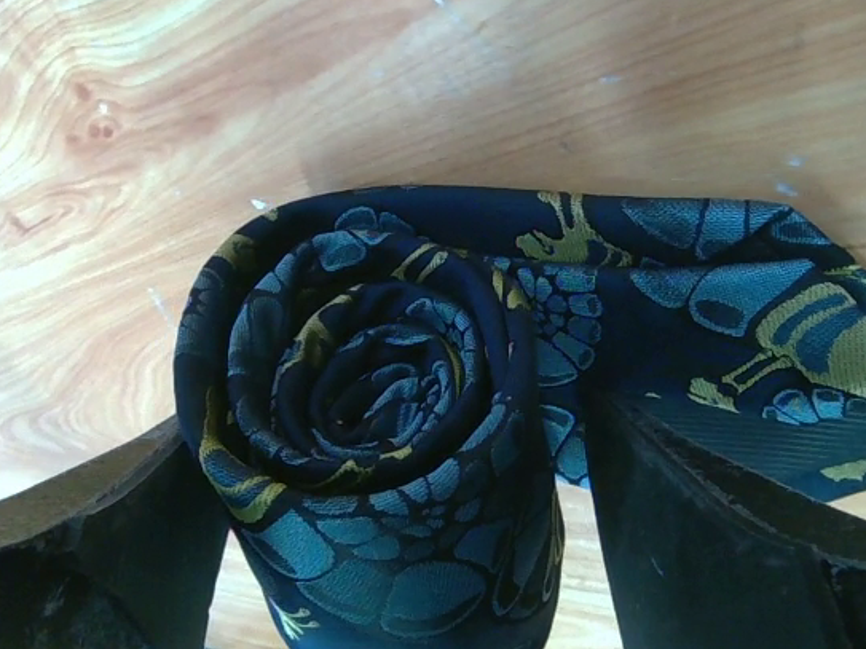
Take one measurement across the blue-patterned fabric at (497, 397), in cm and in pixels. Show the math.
Real size: about 10.4 cm
Endpoints: (233, 528), (825, 237)
Size in the image = sqrt((825 - 233)^2 + (528 - 237)^2) = 660 px
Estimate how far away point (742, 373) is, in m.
0.12
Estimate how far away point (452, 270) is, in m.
0.12
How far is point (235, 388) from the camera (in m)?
0.11
